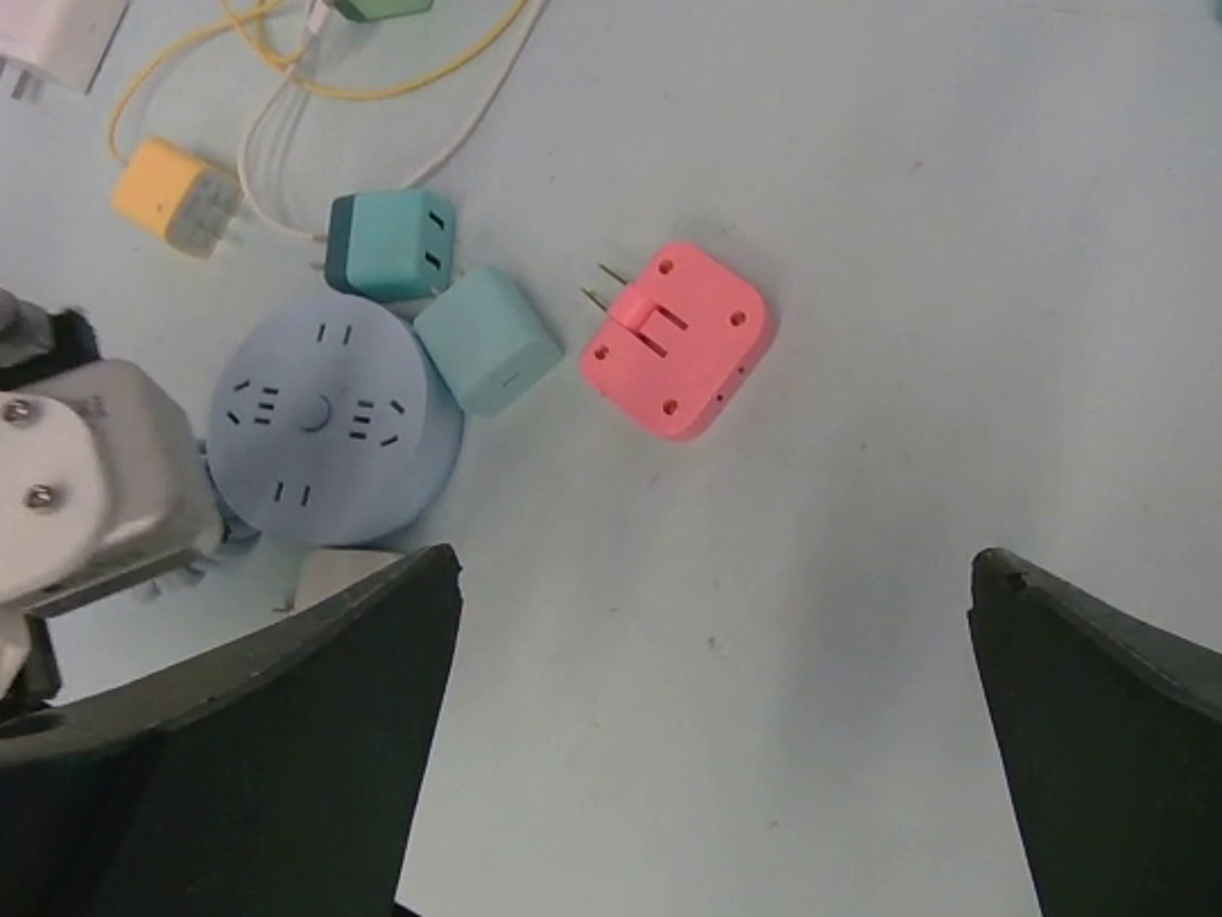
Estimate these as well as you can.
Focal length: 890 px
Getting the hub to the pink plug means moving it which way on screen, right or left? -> right
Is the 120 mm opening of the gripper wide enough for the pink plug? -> Yes.
